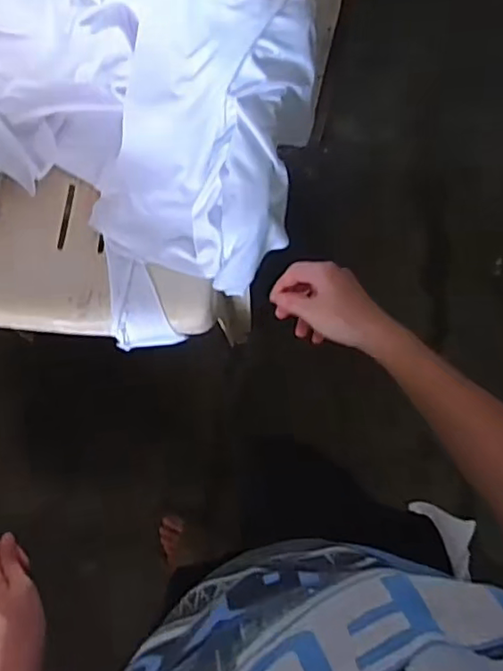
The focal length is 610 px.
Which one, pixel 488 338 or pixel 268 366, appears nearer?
pixel 268 366

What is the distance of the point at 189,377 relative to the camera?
1272mm

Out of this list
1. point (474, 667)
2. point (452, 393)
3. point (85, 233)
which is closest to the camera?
point (474, 667)

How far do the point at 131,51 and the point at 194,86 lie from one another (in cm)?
11.0

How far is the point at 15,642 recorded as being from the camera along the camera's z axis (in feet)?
1.733

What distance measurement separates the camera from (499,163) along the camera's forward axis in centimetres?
147.6

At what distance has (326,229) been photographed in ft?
5.041

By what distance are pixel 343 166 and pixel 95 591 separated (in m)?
1.059

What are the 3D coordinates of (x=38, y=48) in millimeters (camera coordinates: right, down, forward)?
(-333, -448, 870)

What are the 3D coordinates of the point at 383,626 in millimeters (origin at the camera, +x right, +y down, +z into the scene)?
(55, 123, 297)

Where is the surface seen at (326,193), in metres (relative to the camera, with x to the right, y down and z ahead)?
(0.185, -0.361, 1.506)

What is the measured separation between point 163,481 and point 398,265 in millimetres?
724

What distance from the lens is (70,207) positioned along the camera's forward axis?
1010 millimetres

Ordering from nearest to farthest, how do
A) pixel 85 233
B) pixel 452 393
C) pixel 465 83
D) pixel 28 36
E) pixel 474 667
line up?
pixel 474 667 < pixel 452 393 < pixel 28 36 < pixel 85 233 < pixel 465 83

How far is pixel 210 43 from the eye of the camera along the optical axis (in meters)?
0.791

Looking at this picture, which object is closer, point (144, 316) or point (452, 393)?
point (452, 393)

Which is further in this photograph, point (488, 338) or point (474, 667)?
point (488, 338)

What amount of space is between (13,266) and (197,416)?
0.494m

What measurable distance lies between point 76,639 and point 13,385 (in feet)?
1.677

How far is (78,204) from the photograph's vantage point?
3.308 ft

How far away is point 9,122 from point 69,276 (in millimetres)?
293

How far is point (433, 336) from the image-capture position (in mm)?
1473

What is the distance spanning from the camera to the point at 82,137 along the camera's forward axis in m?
1.001
